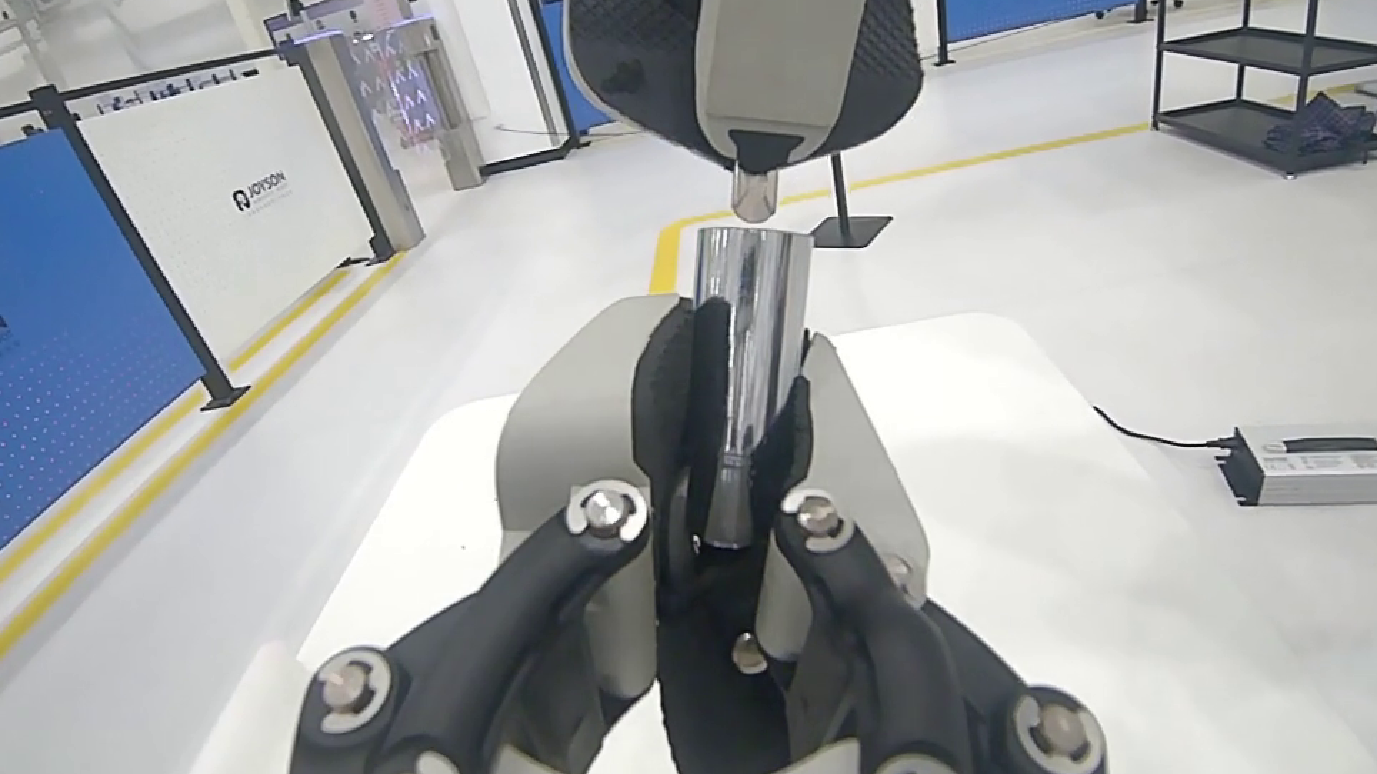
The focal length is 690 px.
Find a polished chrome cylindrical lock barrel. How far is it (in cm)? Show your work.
Location: (752, 300)
Edge pixels: (729, 550), (755, 227)
Apparent span = sqrt((755 - 729)^2 + (550 - 227)^2) = 324 px
Real span ≈ 5.2 cm
Distance from the camera = focal length * real span / apparent span = 690 * 5.2 / 324 = 11.1 cm
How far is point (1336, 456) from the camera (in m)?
1.09
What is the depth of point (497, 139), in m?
5.09
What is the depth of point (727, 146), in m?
0.11
